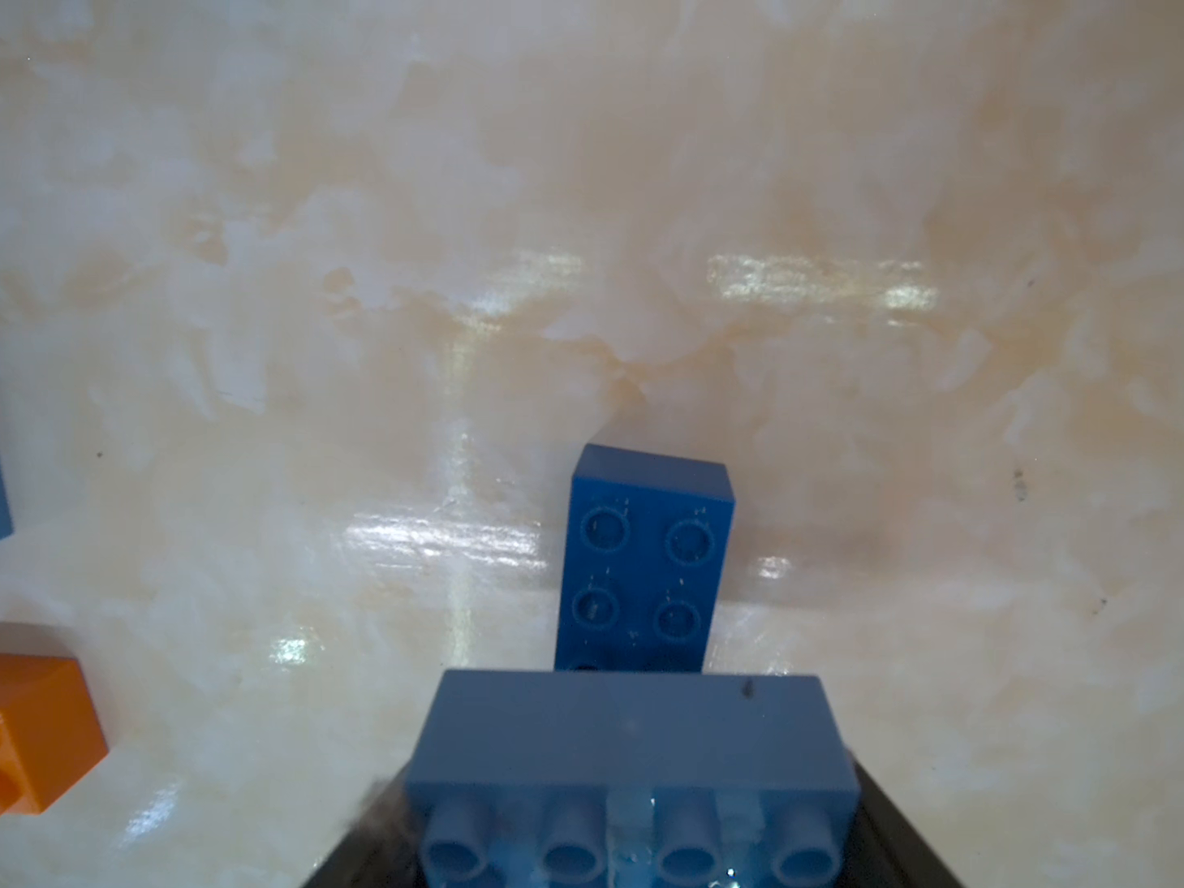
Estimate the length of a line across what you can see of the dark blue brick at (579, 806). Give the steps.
True size: about 5.7 cm
Edge pixels: (412, 802), (854, 813)
Size in the image = sqrt((854 - 412)^2 + (813 - 802)^2) = 442 px
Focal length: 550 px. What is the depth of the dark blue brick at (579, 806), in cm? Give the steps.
Depth = focal length * true size / size in the image = 550 * 5.7 / 442 = 7.1 cm
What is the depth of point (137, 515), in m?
0.136
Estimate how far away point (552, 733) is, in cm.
7.8
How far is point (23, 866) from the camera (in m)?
0.178
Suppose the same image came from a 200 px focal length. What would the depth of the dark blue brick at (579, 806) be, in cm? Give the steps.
Depth = focal length * true size / size in the image = 200 * 5.7 / 442 = 2.6 cm
